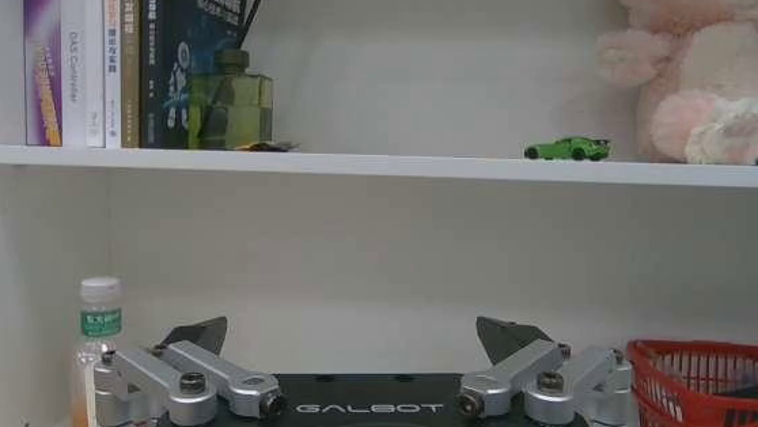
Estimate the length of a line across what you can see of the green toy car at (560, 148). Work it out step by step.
Physical size ≈ 8.1 cm
Edges: (525, 148), (610, 148)
Size in pixels = 610 - 525 = 85 px
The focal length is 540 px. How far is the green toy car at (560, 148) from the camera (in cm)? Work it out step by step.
Distance = focal length · physical size / size in pixels = 540 · 8.1 / 85 = 51.5 cm
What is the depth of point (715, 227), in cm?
68.4
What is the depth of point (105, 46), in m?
0.562
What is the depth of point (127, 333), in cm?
78.9
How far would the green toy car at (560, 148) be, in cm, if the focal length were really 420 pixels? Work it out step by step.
Distance = focal length · physical size / size in pixels = 420 · 8.1 / 85 = 40.0 cm
